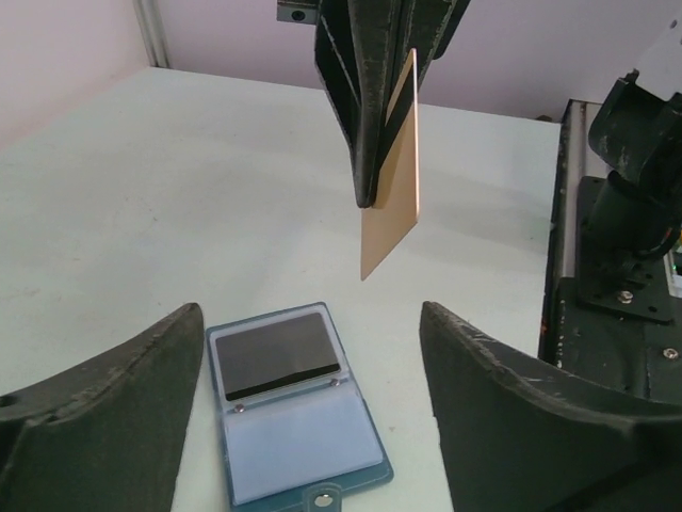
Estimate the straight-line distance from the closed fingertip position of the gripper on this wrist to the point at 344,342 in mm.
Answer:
228

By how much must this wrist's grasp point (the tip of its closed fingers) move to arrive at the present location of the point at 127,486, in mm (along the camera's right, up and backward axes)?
(-32, -27, 62)

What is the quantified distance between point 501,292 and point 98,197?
17.75 inches

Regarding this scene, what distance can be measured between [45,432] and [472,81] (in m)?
0.755

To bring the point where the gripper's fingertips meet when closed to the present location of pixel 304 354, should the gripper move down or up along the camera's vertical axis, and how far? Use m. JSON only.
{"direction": "down", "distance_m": 0.056}

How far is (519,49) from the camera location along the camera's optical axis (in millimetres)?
663

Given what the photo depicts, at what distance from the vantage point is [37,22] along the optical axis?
0.625 metres

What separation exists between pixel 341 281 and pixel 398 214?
10.68 inches

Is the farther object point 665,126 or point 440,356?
point 665,126

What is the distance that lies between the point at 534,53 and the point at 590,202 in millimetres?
288

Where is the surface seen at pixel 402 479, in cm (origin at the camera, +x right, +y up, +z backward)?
(3.9, -14.3, -29.3)

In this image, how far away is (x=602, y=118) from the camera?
395 millimetres

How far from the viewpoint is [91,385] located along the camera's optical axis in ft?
0.261

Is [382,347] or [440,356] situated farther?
[382,347]

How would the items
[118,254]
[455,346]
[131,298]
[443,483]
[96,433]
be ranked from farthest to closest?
[118,254]
[131,298]
[443,483]
[455,346]
[96,433]

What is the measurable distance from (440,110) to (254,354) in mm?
482

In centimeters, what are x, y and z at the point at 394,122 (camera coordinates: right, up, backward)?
(1.9, 4.8, -16.7)

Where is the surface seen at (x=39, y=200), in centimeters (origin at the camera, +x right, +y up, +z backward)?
(-35.6, 6.6, -52.0)

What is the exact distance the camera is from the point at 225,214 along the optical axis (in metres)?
0.496

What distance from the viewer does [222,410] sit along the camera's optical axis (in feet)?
1.060

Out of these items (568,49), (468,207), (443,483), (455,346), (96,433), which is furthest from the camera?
(568,49)

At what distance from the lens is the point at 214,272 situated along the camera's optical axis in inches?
16.90

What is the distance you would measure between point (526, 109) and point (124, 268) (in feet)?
2.019

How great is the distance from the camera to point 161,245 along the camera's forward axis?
1.505 feet

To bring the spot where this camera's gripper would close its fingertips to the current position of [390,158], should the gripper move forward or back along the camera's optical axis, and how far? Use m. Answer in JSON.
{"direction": "forward", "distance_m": 0.020}

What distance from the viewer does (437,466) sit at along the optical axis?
0.984ft
